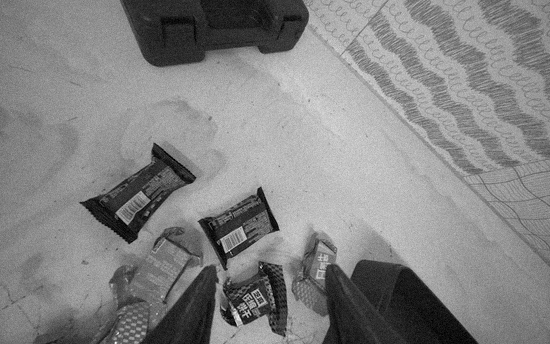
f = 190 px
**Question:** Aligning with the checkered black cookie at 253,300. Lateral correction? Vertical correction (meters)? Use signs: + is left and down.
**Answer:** (0.017, 0.108)

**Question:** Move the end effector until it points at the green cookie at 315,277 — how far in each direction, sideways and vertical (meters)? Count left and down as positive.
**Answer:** (-0.052, 0.118)

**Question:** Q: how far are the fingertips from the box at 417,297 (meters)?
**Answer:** 0.288

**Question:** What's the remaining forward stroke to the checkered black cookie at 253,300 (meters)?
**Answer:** 0.052

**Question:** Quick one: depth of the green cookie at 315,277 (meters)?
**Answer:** 0.222

